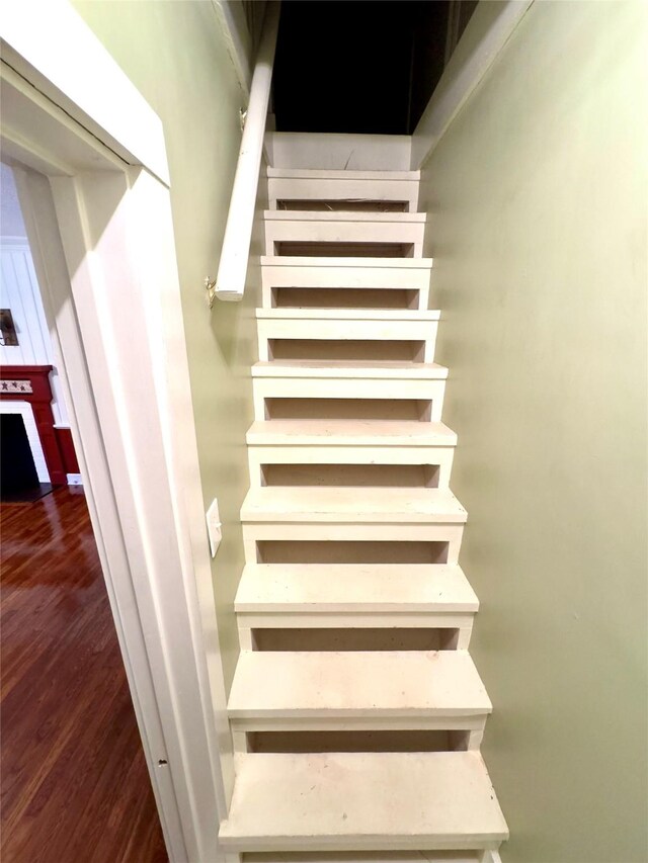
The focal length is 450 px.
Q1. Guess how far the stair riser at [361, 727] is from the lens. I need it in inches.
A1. 44.1 in.

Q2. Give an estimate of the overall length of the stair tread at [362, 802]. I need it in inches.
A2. 24.4 in.

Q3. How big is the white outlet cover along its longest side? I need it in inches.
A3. 4.8 in.

